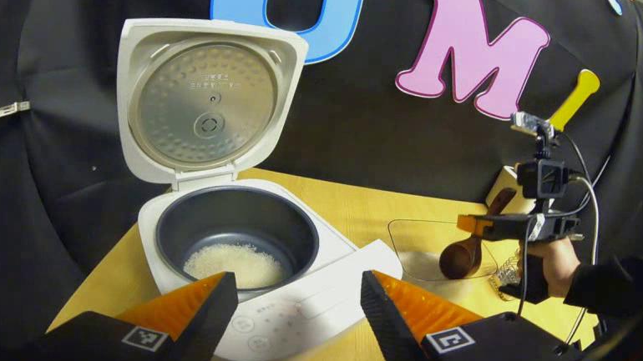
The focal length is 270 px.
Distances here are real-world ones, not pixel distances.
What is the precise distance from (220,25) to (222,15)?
243mm

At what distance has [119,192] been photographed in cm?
62.5

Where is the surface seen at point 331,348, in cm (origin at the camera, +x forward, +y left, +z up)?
(30.6, -1.9, -27.0)

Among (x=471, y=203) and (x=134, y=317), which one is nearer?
(x=134, y=317)

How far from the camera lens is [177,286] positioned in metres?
0.214

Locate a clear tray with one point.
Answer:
(427,243)

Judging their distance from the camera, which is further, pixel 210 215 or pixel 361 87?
pixel 361 87

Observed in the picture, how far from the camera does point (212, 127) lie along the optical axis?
0.327m

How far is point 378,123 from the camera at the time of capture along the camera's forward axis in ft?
1.893

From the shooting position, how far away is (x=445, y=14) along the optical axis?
14.85 inches

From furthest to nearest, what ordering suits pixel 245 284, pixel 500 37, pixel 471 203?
pixel 471 203 → pixel 500 37 → pixel 245 284

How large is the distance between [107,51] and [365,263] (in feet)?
2.297

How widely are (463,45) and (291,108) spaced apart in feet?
1.312

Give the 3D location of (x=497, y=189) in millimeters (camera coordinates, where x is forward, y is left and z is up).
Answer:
(724, -562, -46)

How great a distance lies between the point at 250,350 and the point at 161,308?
91 mm

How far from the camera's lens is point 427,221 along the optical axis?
2.149ft

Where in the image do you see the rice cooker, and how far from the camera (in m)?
(235, 252), 0.393 m

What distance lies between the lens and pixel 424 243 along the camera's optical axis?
556mm

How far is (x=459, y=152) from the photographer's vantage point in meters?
0.632
